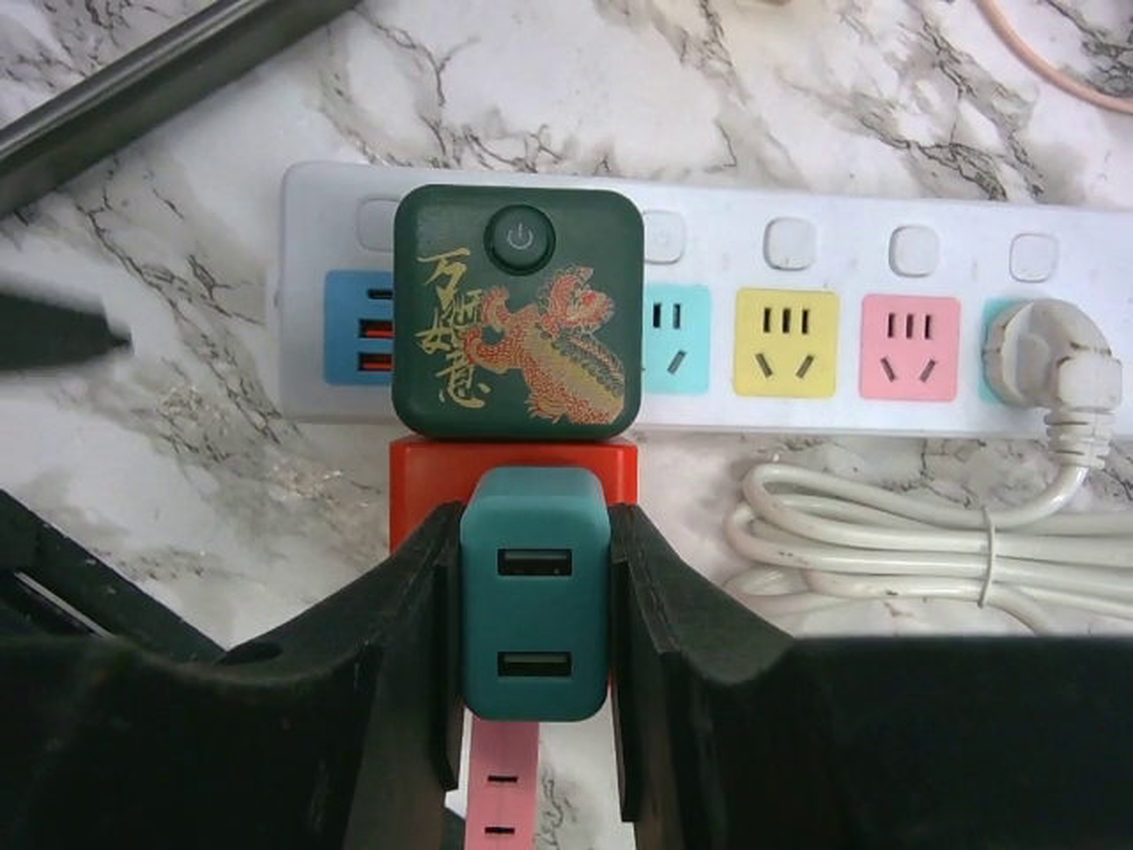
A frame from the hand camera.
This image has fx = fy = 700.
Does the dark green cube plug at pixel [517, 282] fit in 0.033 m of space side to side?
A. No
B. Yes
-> A
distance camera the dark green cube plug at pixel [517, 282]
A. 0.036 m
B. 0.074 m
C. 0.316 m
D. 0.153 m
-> D
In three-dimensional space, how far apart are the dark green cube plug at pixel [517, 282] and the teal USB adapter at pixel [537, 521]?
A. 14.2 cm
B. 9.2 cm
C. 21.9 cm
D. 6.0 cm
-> D
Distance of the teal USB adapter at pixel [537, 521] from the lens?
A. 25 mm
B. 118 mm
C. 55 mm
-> B
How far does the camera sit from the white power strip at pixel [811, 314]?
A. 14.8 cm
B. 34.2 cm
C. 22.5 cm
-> C
